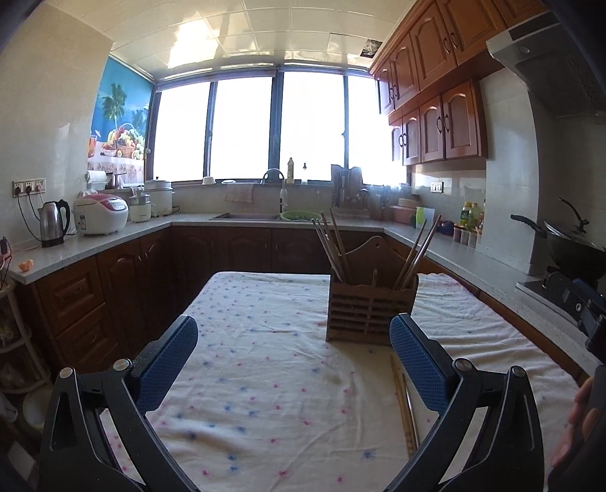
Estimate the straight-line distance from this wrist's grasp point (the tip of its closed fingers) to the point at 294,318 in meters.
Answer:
0.356

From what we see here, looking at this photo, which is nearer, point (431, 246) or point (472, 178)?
point (431, 246)

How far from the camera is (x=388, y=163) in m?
1.871

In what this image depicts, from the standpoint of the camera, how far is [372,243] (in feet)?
1.308

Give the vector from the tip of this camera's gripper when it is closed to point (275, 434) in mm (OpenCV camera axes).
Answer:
(-18, 174, 71)

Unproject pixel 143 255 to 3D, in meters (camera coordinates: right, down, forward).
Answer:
(-0.837, 0.038, 1.134)

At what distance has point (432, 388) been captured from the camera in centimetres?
6.1

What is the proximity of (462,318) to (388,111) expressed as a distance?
5.751 feet

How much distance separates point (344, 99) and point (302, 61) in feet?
1.862

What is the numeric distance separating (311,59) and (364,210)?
1.544 m

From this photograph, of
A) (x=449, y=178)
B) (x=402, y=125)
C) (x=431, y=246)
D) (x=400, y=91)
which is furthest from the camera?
(x=402, y=125)

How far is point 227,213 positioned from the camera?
73.10 inches

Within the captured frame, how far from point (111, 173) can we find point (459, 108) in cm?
234.0

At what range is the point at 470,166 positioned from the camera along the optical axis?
1.029 metres

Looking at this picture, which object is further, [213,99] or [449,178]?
[213,99]

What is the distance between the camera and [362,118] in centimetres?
191.9

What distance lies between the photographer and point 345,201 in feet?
5.648

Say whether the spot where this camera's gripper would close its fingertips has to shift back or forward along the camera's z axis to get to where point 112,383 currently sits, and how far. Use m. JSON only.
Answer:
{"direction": "back", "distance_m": 0.083}

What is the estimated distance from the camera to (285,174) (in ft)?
6.498

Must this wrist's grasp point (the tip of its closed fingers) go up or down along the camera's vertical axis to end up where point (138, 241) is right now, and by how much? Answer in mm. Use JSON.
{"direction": "up", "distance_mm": 73}

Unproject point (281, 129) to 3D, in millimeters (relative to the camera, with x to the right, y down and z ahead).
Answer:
(-92, -1097, 1964)

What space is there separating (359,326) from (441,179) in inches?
65.82

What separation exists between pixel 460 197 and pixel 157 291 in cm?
206.9

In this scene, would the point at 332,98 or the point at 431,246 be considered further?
the point at 332,98

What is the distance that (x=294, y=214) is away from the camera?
1.709m

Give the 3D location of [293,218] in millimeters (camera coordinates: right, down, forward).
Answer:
(14, -208, 1601)

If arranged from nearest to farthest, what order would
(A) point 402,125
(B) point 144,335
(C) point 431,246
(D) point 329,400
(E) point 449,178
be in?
1. (D) point 329,400
2. (C) point 431,246
3. (B) point 144,335
4. (E) point 449,178
5. (A) point 402,125
